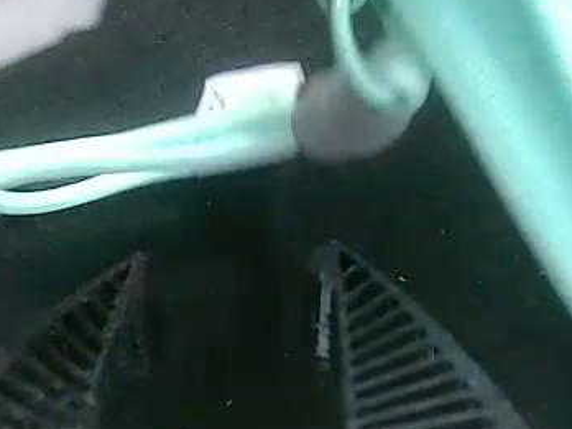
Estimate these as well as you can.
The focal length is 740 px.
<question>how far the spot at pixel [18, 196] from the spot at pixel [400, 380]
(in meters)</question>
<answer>Roughly 0.117 m.</answer>
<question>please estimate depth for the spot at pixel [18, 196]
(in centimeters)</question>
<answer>Roughly 18.3 cm.</answer>
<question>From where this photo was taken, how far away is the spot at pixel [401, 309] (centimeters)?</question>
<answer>Roughly 12.1 cm.</answer>
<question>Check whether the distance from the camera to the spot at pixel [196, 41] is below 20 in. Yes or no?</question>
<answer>Yes.</answer>
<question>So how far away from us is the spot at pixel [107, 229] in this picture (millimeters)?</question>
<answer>Roughly 194 mm.</answer>
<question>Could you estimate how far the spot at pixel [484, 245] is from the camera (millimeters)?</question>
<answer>Roughly 216 mm.</answer>
